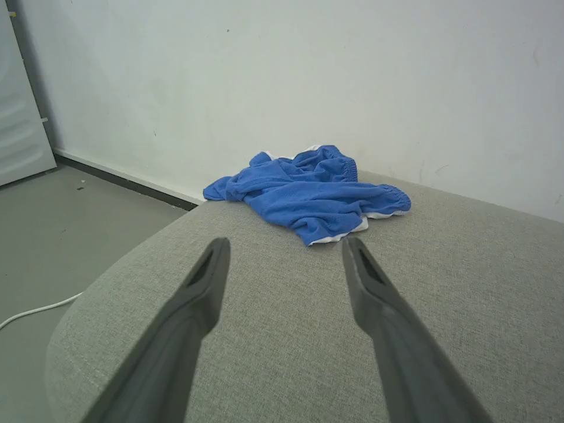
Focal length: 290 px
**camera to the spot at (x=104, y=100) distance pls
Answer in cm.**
Approx. 104 centimeters

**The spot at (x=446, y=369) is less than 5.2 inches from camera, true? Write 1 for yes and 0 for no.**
1

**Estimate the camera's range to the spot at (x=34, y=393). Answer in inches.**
Approx. 23 inches

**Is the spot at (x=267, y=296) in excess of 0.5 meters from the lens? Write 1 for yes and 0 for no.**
0

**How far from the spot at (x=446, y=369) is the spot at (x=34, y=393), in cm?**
Approx. 80 centimeters

